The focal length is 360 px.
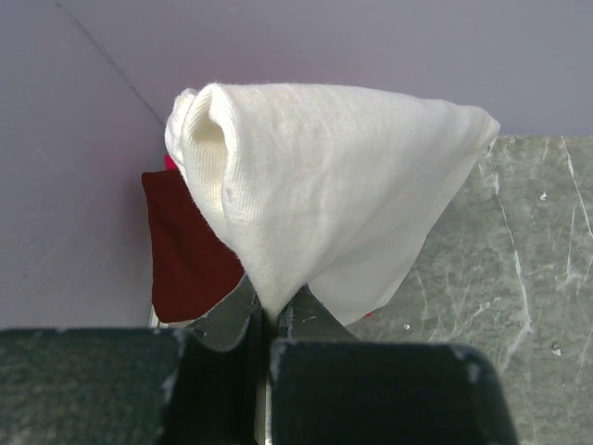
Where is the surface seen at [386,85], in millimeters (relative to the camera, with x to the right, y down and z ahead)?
(114, -172, 448)

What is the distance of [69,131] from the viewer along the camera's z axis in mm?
390

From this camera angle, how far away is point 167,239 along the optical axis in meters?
0.451

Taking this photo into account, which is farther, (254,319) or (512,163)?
(512,163)

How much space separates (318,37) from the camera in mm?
382

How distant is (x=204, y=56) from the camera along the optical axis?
426 millimetres

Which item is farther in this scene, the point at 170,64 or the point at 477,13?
the point at 170,64

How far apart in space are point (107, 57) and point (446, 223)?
0.483 m

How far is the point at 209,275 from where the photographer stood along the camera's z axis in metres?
0.433

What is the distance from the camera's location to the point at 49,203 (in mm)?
367

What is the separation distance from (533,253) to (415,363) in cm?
52.6

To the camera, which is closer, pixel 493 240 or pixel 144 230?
pixel 493 240

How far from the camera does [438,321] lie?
46.0 centimetres

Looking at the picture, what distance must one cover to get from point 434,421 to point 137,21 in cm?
46.1

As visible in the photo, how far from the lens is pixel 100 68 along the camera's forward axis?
0.432 m

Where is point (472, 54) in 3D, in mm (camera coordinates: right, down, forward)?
(189, -183, 384)

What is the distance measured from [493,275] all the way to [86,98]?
541 mm

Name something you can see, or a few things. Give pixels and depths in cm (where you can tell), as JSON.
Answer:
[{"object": "white shirt", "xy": [324, 184]}, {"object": "table", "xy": [519, 278], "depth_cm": 46.0}, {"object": "maroon shirt", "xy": [185, 250], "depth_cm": 44.6}]
